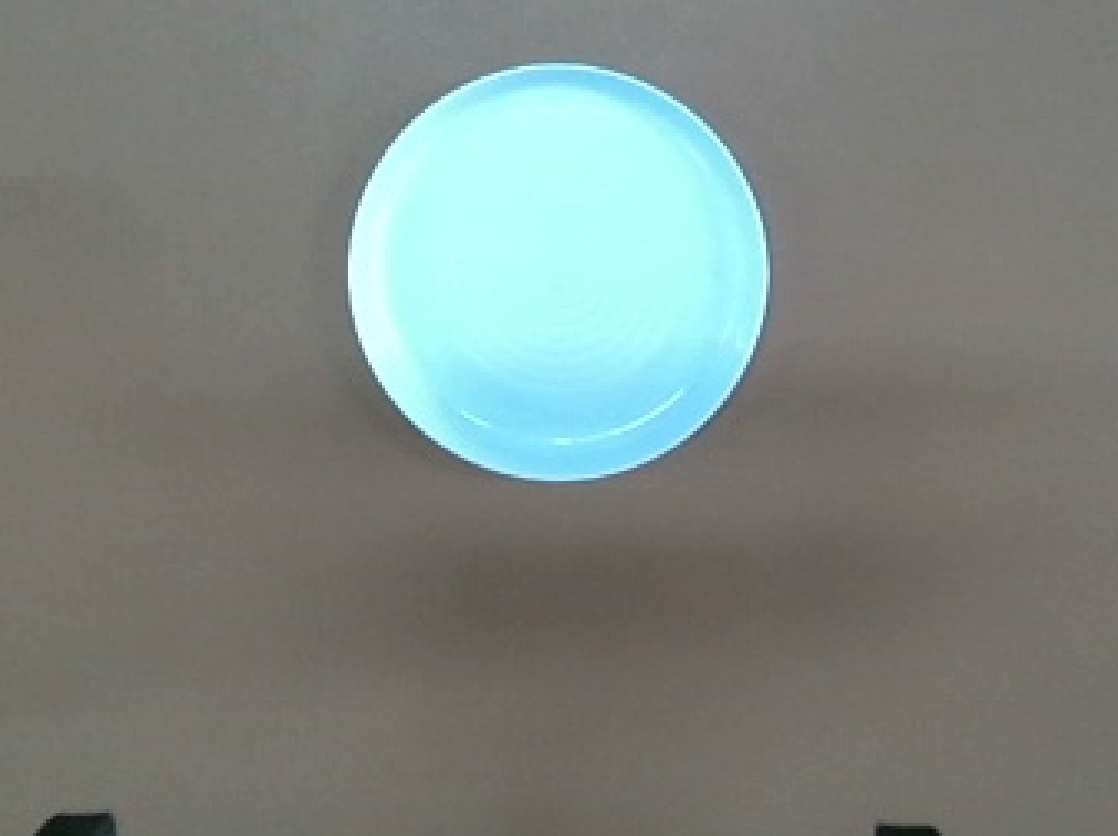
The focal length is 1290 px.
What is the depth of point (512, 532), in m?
0.610
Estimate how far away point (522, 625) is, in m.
0.620
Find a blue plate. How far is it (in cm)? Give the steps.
Pixel: (559, 273)
Opposite edges: (410, 420), (706, 124)
Size in pixels = √((706 - 410)² + (420 - 124)²) = 419 px
Physical size ≈ 18.6 cm
Distance = focal length × physical size / size in pixels = 1290 × 18.6 / 419 = 57.3 cm
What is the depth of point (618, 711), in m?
0.630
